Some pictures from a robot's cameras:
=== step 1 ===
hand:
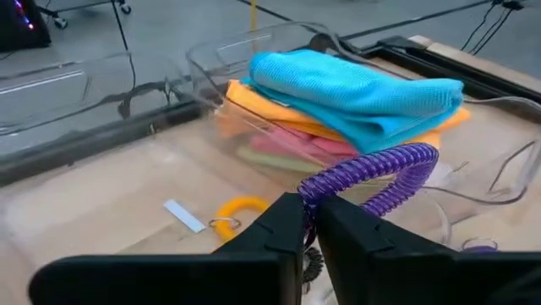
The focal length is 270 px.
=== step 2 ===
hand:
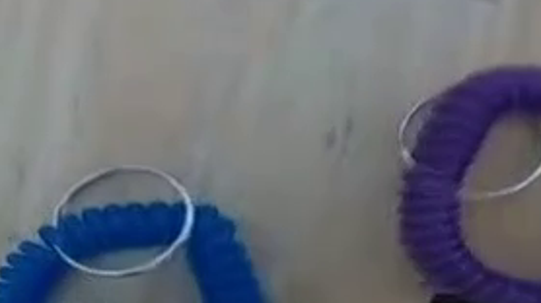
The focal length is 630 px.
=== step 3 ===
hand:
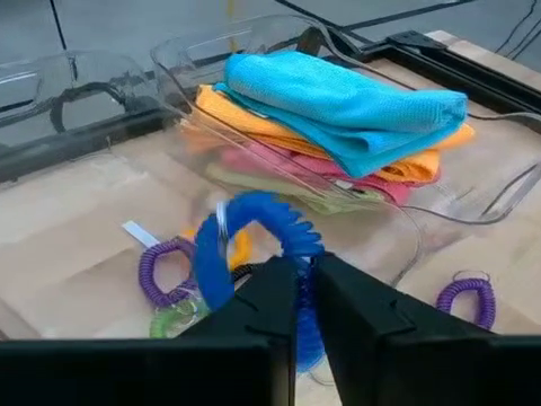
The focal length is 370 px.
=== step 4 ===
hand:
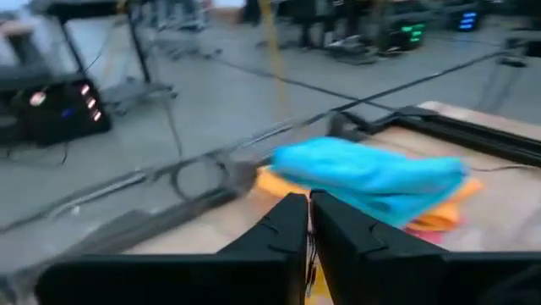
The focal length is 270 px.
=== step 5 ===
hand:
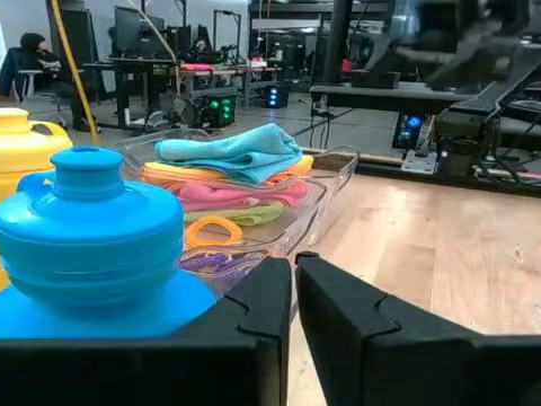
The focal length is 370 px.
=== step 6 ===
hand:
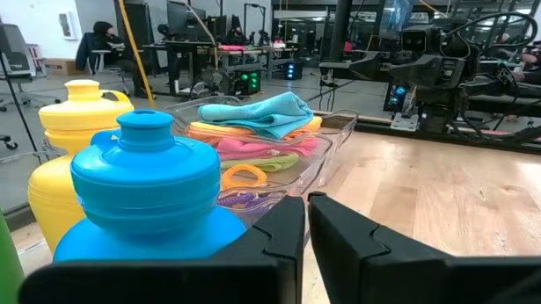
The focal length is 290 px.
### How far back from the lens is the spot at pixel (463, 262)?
The depth is 33mm.

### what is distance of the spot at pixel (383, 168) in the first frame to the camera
The camera is 105mm from the spot at pixel (383, 168) in the first frame.

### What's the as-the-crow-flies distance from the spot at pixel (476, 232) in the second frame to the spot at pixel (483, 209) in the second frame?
About 5mm apart.

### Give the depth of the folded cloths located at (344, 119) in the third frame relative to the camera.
236mm or so.

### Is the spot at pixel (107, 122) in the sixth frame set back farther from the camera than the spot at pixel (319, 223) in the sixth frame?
yes

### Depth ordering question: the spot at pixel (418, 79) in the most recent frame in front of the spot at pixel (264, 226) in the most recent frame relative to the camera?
no

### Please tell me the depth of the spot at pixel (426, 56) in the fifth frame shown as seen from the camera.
Somewhere near 462mm.

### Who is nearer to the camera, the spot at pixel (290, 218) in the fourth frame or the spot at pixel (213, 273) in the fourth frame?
The spot at pixel (213, 273) in the fourth frame.

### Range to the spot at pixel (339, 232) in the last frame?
Roughly 69mm.

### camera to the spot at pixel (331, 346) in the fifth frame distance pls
I'd estimate 73mm.

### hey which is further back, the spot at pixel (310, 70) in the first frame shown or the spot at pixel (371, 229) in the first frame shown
I'd go with the spot at pixel (310, 70) in the first frame shown.

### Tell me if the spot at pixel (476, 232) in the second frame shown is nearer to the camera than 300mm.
yes

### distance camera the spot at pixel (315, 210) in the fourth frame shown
88mm.

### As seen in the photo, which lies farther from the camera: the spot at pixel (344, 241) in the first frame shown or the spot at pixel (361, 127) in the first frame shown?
Looks like the spot at pixel (361, 127) in the first frame shown.

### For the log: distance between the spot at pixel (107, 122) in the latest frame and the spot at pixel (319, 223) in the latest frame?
Around 173mm, point to point.

